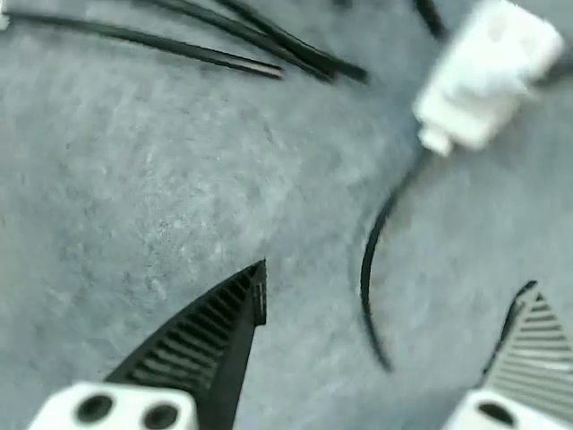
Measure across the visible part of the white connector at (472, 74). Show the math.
Actual size ≈ 3.7 cm
Opposite edges: (443, 55), (519, 106)
Apparent size = √((519 − 443)² + (106 − 55)²) = 92 px
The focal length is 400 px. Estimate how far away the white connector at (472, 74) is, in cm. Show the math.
Distance from the camera = focal length × actual size ÷ apparent size = 400 × 3.7 ÷ 92 = 16.1 cm
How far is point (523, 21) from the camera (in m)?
0.15
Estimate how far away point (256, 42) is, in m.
0.17
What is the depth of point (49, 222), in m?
0.21
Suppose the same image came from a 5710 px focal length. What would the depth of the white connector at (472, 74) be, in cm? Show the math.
Distance from the camera = focal length × actual size ÷ apparent size = 5710 × 3.7 ÷ 92 = 229.6 cm
